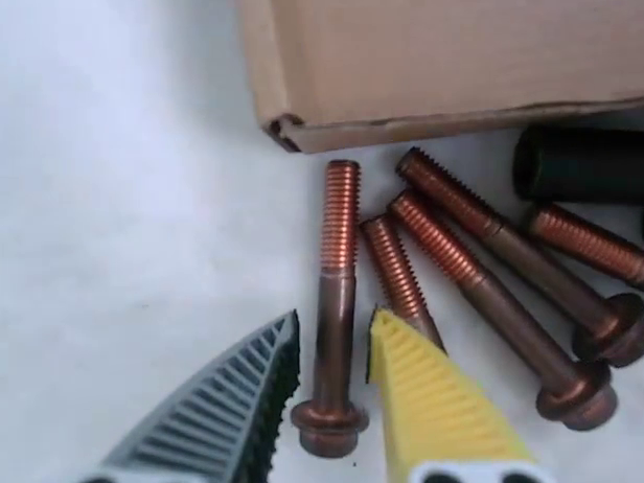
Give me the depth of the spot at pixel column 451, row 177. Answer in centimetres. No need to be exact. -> 12 cm.
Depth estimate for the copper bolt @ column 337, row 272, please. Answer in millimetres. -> 124 mm.
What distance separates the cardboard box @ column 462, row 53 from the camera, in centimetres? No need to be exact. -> 13 cm.
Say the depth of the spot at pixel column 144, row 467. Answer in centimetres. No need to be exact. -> 8 cm.
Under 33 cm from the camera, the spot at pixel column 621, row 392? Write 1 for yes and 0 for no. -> 1
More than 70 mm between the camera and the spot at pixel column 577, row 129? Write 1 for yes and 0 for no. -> 1
